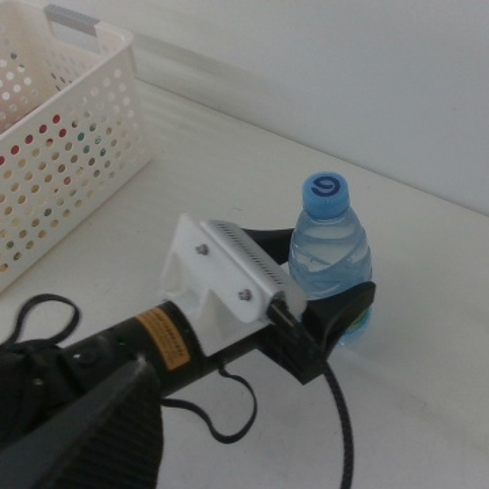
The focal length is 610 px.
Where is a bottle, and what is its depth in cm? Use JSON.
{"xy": [330, 253], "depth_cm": 43.2}
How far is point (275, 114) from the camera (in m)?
0.69
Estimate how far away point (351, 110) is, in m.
0.62
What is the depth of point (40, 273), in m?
0.59
